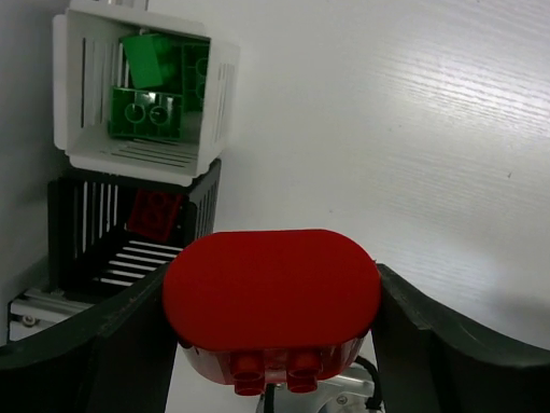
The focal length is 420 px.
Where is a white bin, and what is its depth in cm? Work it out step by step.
Position in the image: (88, 51)
Endpoints: (124, 174), (151, 13)
Apparent size = sqrt((151 - 124)**2 + (174 - 13)**2) = 163 px
Actual size ~ 8.5 cm
Depth = focal length * actual size / apparent size = 420 * 8.5 / 163 = 21.9 cm
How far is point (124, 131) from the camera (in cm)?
28.6
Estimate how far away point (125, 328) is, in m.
0.09
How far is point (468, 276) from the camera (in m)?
0.37
